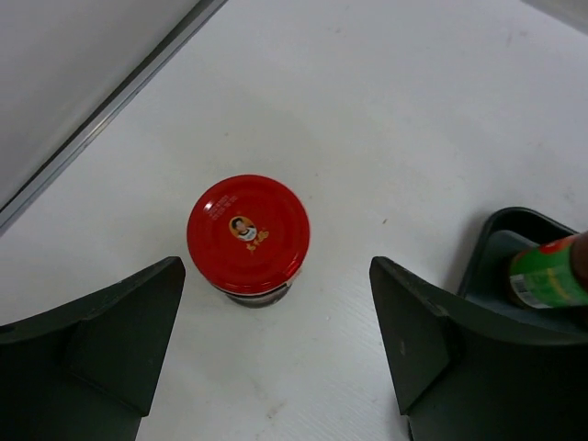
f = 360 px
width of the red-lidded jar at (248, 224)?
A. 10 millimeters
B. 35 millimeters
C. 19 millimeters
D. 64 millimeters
D
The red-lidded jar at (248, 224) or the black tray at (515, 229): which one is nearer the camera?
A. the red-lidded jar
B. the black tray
A
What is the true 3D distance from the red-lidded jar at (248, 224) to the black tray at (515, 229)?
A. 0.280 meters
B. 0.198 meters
A
